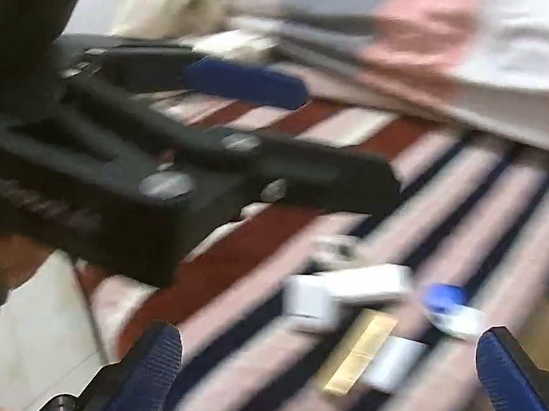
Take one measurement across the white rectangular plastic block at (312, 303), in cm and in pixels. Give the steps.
True size ≈ 5.2 cm
Edges: (312, 275), (312, 331)
Size in pixels = 331 - 275 = 56 px
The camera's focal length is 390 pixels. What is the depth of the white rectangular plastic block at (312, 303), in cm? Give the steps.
Distance from the camera = focal length · true size / size in pixels = 390 · 5.2 / 56 = 36.2 cm
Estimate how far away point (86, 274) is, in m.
0.461
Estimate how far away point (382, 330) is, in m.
0.334
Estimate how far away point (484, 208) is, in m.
0.434
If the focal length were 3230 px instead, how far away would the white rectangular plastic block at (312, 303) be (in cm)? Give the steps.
Distance from the camera = focal length · true size / size in pixels = 3230 · 5.2 / 56 = 299.9 cm
